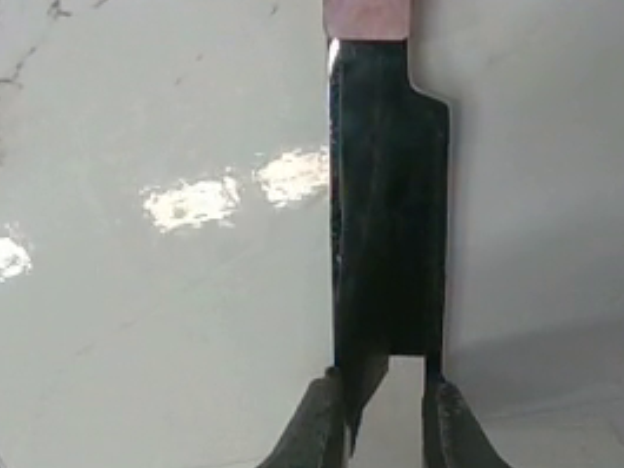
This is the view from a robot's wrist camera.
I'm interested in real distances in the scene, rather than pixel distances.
| the point at (380,85) / the point at (191,386) distance | 2.5 inches |
| the point at (380,429) ↔ the point at (149,130) distance | 2.4 inches |
| lens-to-point at (111,27) distance | 5.5 inches |
| direct distance the point at (156,123)–the point at (443,229) | 1.8 inches |
| the point at (156,123) depth from viewpoint | 5.7 inches |
